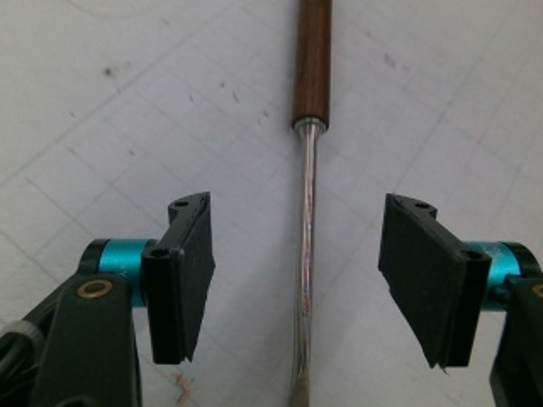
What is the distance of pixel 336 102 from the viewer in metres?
0.186

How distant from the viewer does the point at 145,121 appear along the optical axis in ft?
0.530

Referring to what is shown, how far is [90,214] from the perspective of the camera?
142 millimetres

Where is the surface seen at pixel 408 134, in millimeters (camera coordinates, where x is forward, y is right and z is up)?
(188, 69, 35)

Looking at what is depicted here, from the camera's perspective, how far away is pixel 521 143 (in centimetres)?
20.1

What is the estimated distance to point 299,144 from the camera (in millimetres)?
173

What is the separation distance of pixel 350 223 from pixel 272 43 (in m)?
0.103

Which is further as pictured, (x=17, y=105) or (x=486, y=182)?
(x=486, y=182)

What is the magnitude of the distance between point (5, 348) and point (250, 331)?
3.49 inches

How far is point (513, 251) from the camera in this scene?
81 millimetres

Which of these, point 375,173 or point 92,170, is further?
point 375,173

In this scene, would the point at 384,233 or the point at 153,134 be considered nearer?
the point at 384,233

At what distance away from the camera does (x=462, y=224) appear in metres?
0.174

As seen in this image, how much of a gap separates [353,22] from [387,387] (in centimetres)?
18.7

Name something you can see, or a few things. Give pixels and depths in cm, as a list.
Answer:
- ladle (307, 255): 15.2 cm

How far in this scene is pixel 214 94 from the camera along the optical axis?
0.571 ft

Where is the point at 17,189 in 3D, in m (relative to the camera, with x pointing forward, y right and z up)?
(0.140, -0.099, 0.006)

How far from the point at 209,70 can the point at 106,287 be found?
13.8cm
